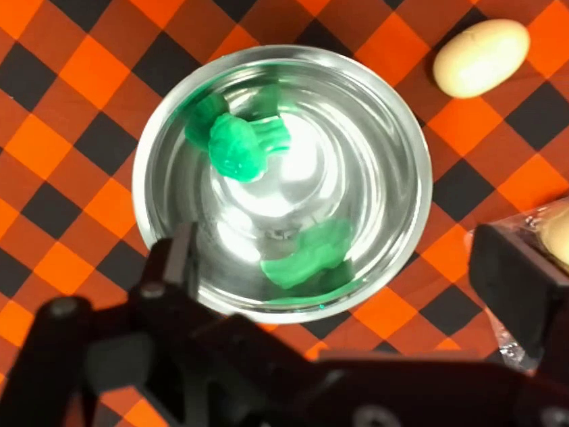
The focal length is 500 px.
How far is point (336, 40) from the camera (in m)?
0.374
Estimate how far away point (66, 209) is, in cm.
43.5
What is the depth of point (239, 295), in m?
0.368
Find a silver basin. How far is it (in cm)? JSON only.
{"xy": [351, 172], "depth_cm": 39.0}
